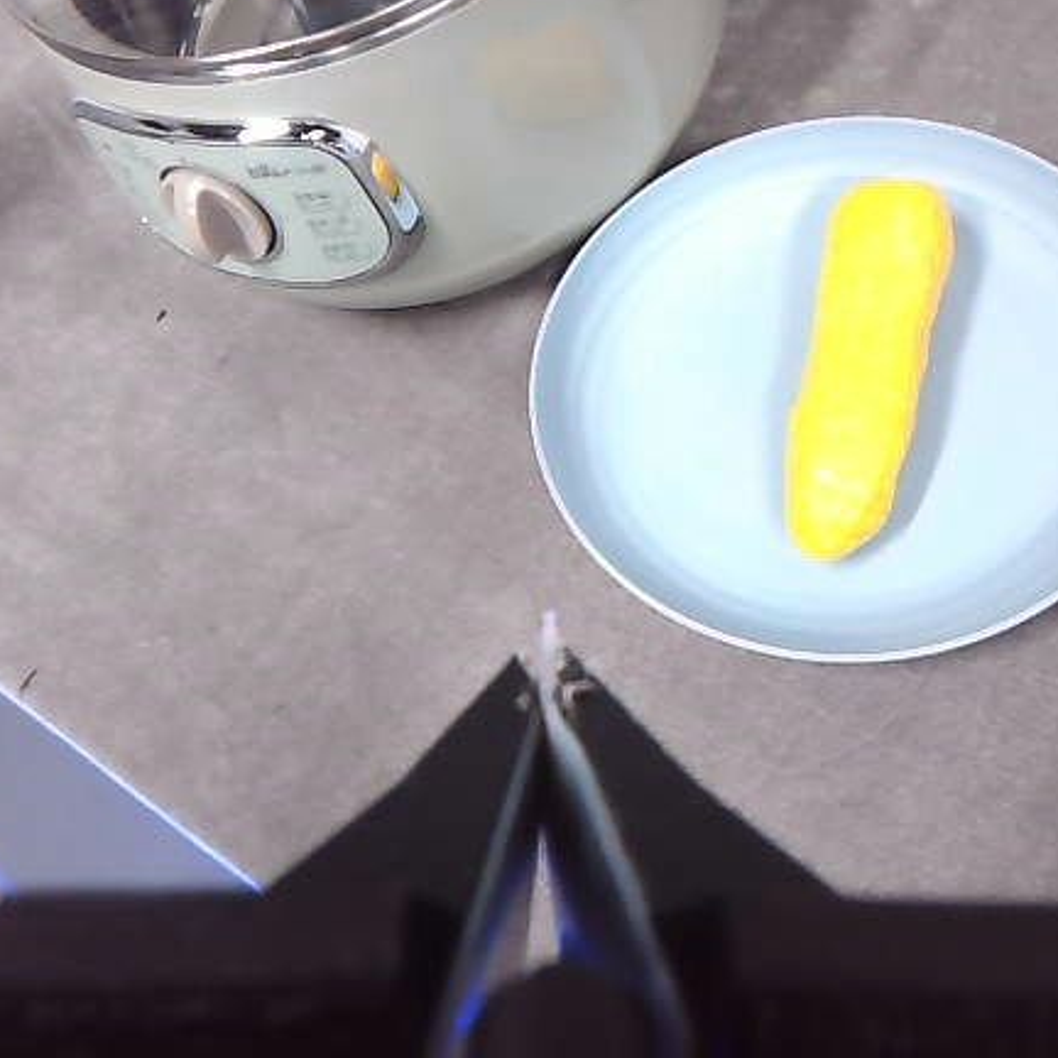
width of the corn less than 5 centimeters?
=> yes
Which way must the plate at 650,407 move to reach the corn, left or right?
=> right
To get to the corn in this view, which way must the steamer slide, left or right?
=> right
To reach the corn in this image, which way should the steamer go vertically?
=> down
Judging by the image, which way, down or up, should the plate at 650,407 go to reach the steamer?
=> up
